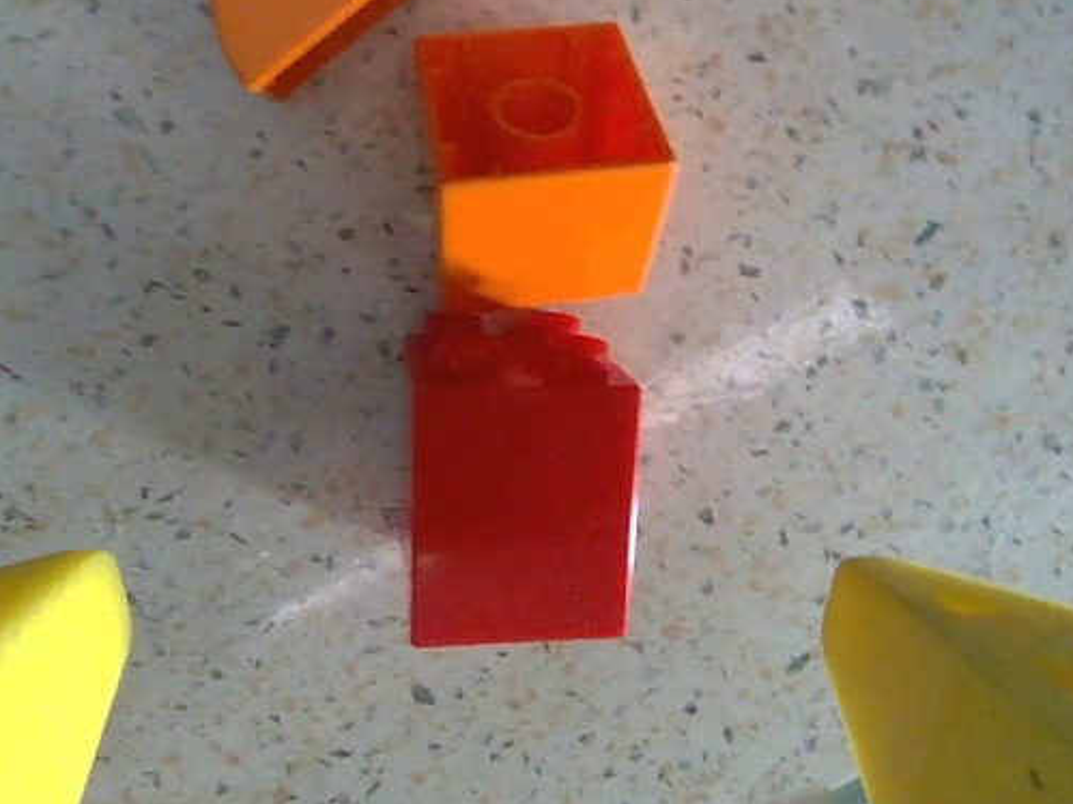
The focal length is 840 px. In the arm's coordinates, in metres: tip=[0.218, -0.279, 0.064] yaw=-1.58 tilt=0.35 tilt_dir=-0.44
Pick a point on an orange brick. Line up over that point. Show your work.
Orange brick: pixel (547, 188)
Spot straight below the gripper: (449, 514)
Error right in the image ≈ 0.014 m
Error up in the image ≈ 0.044 m
Image right, in the arm's axes = (cos(yaw), sin(yaw)) = (cos(-1.58), sin(-1.58)) = (-0.009, -1.000)
Image up, in the arm's axes = (-sin(yaw), cos(yaw)) = (1.000, -0.009)
Move = error right * image right + error up * image up = 0.014 * (-0.009, -1.000) + 0.044 * (1.000, -0.009) = (0.044, -0.014) m
Goal = tip + move = (0.218, -0.279) + (0.044, -0.014) = (0.262, -0.293) m
Distance to move = sqrt(0.044^2 + (-0.014)^2) = 0.046 m
Already lined up (within 0.02 m)? 0.046 >= 0.02, so no
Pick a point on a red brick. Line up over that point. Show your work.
Red brick: pixel (525, 497)
Spot straight below the gripper: (449, 514)
Error right in the image ≈ 0.011 m
Error up in the image ≈ 0.002 m
Image right, in the arm's axes = (cos(yaw), sin(yaw)) = (cos(-1.58), sin(-1.58)) = (-0.009, -1.000)
Image up, in the arm's axes = (-sin(yaw), cos(yaw)) = (1.000, -0.009)
Move = error right * image right + error up * image up = 0.011 * (-0.009, -1.000) + 0.002 * (1.000, -0.009) = (0.002, -0.011) m
Goal = tip + move = (0.218, -0.279) + (0.002, -0.011) = (0.220, -0.290) m
Distance to move = sqrt(0.002^2 + (-0.011)^2) = 0.011 m
Already lined up (within 0.02 m)? 0.011 < 0.02, so yes
